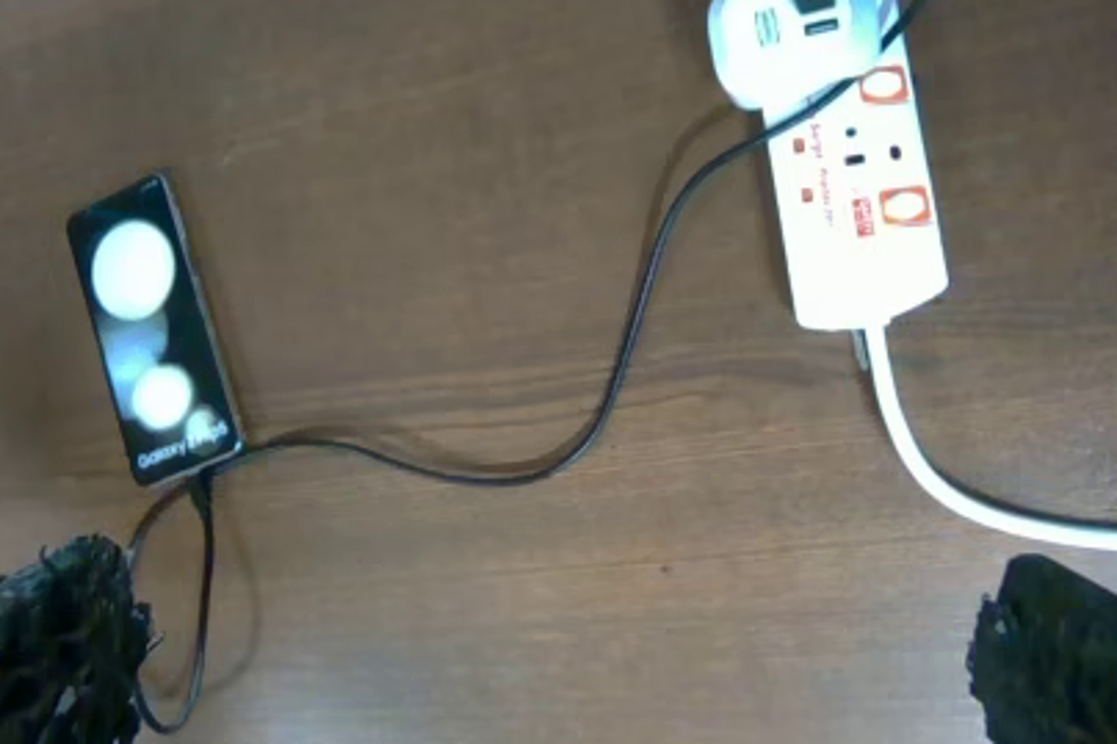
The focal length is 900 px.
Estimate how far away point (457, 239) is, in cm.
46.5
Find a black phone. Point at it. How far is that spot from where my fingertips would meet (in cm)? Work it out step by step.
Where the fingertips would meet: pixel (567, 592), depth ~ 9.5 cm
Black phone: pixel (125, 233), depth ~ 50.6 cm
Forward = object depth - fingertip depth = 50.6 - 9.5 = 41.1 cm
Right of the fingertips ~ -25.1 cm
Down from the fingertips ~ -5.1 cm
Straight-line distance = sqrt(forward**2 + right**2 + down**2) = sqrt(41.1**2 + (-25.1)**2 + (-5.1)**2) = 48.4 cm
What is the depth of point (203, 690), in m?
0.482
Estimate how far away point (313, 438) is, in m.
0.477
